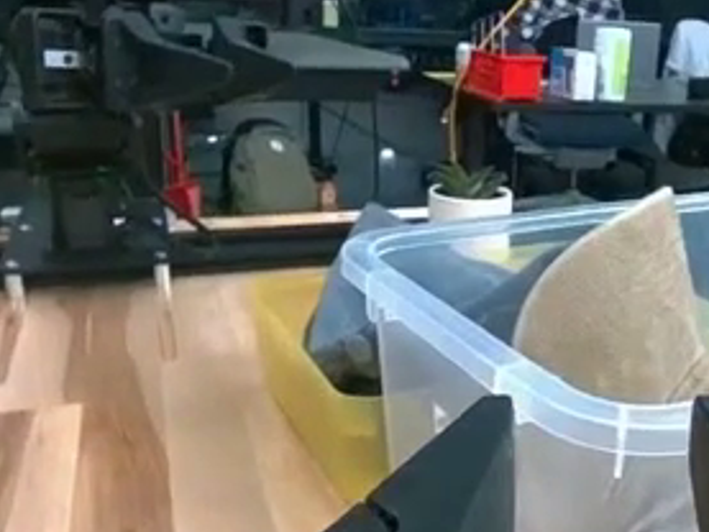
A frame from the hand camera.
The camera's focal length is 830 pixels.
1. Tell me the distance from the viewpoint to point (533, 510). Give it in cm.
Approx. 22.7 cm
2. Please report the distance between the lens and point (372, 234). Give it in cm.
Approx. 34.2 cm
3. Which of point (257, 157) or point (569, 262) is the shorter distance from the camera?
Point (569, 262)
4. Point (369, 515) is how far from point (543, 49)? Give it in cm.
Approx. 299.1 cm
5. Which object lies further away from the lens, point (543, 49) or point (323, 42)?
Point (543, 49)
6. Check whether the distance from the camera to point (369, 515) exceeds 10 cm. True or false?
False
